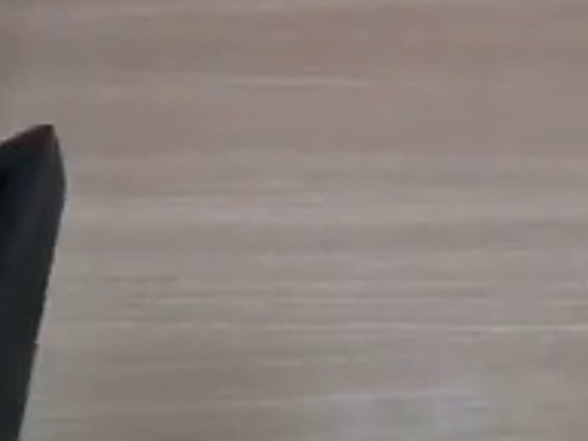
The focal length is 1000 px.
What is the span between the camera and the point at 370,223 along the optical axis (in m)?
0.477

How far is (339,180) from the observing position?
0.489 metres

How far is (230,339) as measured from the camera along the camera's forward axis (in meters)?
0.450

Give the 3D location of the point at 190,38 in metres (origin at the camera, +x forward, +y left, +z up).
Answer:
(0.538, 0.056, 0.100)

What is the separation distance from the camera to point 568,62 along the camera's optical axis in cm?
52.0

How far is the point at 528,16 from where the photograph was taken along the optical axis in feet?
1.759

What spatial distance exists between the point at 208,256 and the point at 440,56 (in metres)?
0.167

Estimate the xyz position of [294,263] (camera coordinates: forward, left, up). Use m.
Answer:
(0.468, -0.001, -0.020)

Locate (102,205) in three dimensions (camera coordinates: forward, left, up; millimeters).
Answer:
(487, 93, 8)

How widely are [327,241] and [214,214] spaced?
57 mm

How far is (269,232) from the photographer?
47.5cm

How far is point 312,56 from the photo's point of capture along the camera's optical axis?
1.734 feet

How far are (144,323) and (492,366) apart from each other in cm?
15.8

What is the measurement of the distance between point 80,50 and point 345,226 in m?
0.181

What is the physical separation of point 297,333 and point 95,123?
0.517 ft

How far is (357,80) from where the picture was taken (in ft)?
1.704

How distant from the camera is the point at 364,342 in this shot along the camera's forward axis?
448mm
